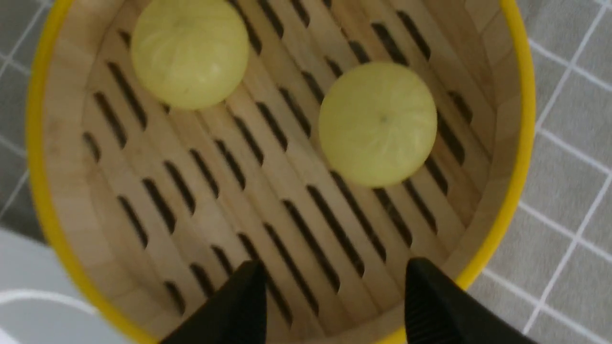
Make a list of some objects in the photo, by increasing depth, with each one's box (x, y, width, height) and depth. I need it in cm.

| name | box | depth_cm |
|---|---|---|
| yellow round fruit | [319, 63, 118, 125] | 18.3 |
| yellow round fruit | [131, 0, 119, 109] | 19.8 |
| yellow-rimmed wooden basket | [27, 0, 508, 344] | 22.5 |

